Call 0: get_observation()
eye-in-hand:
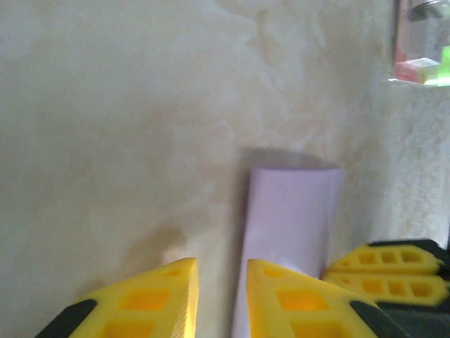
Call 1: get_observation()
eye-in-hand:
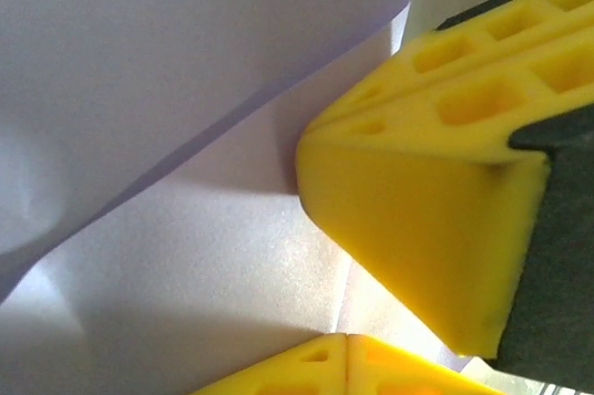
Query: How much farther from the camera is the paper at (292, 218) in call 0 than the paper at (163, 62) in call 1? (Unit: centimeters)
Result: 9.1
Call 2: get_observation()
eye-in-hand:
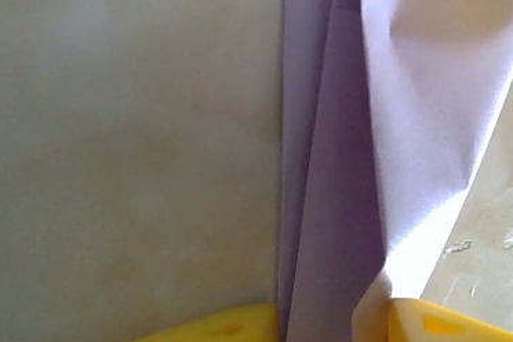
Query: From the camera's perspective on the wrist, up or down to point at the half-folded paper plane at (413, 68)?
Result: up
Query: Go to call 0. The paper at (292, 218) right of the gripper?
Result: Yes
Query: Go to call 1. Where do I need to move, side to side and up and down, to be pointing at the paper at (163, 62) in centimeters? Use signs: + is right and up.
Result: (-2.5, 6.3)
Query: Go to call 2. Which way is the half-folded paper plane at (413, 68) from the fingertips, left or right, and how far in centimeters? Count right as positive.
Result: 1.4
